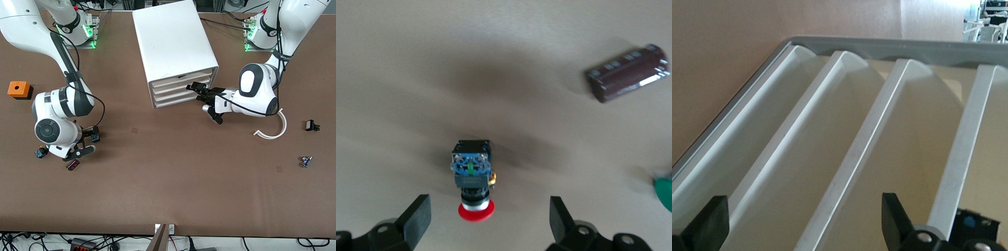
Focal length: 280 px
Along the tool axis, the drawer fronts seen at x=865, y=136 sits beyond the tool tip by 4.8 cm.
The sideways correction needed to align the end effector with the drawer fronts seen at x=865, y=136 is 4.1 cm to the right.
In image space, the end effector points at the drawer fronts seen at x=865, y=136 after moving up.
